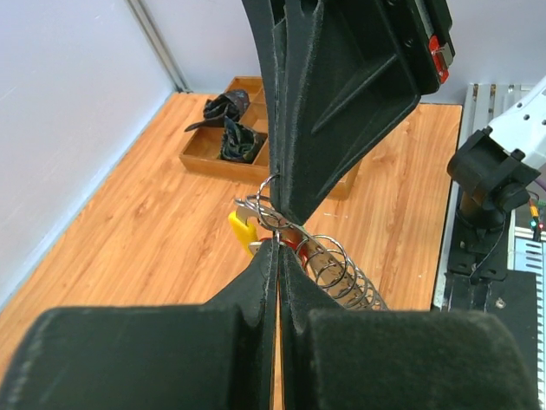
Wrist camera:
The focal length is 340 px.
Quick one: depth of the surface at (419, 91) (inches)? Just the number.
5.8
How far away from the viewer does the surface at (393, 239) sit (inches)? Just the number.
20.1
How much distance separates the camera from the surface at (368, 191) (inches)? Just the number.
22.6
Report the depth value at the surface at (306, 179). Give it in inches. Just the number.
5.4
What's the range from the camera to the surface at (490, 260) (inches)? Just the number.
17.6
